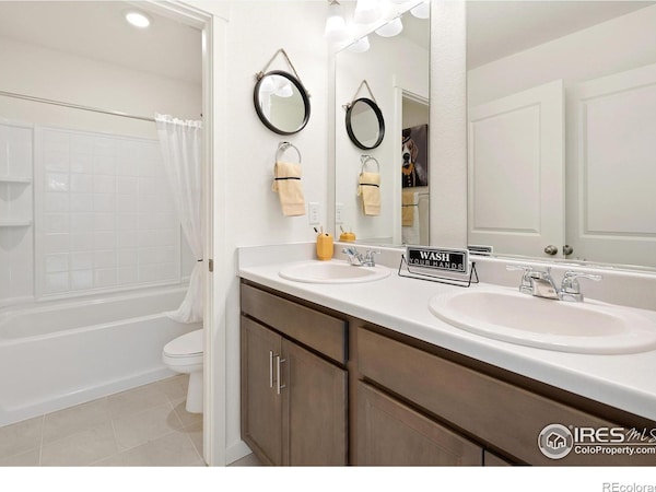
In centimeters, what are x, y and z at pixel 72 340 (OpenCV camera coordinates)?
(-154, 57, 200)

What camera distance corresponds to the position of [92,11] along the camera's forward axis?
6.57 ft

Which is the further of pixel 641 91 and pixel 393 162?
pixel 393 162

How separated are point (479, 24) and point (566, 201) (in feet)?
2.53

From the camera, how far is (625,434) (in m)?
0.54

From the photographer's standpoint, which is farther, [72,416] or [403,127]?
[72,416]

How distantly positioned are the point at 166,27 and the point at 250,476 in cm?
260

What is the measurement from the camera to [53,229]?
2.48 m

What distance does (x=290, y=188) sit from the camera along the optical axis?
5.36 ft

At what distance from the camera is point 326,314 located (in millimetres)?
1084

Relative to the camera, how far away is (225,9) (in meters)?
1.46

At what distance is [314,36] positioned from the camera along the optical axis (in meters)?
1.83

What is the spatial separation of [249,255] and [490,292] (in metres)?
1.02

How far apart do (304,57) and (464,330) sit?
164 centimetres

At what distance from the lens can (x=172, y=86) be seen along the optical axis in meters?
2.97

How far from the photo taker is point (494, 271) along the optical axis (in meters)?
1.22

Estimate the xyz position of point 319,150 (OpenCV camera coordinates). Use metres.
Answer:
(-0.05, -0.53, 1.85)

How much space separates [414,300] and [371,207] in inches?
32.9

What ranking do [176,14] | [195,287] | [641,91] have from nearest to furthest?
1. [641,91]
2. [176,14]
3. [195,287]

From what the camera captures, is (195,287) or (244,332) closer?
(244,332)

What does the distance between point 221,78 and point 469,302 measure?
1.35 m

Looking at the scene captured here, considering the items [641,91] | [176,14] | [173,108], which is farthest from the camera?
[173,108]

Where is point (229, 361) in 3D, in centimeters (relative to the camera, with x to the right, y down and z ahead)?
(-46, 54, 156)
